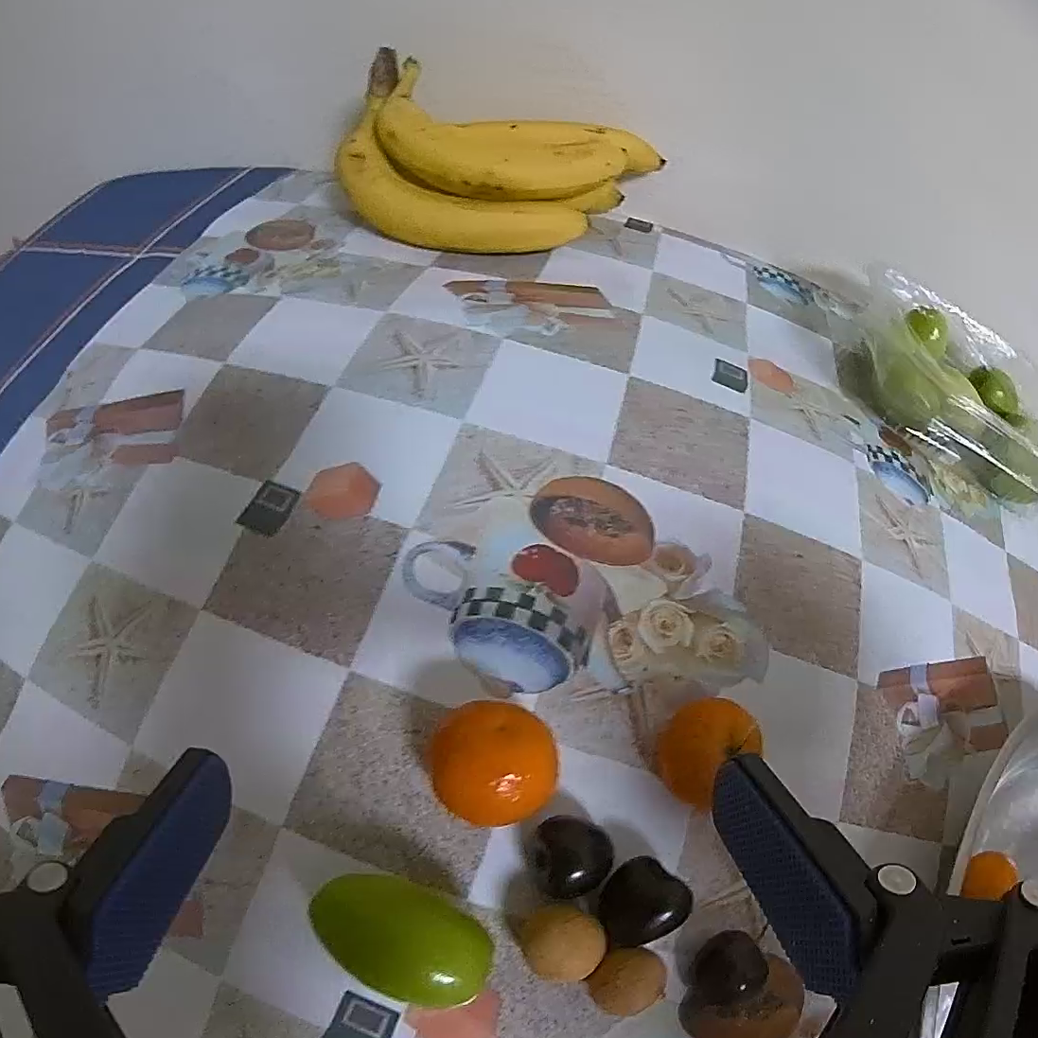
Question: To end up at the orange at column 490, row 751, should the glossy checkered oilcloth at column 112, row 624 be nudged left or right?
Answer: right

Question: Hey, can you tell me if the orange at column 490, row 751 is narrower than 0.7 inches?
Answer: Nope.

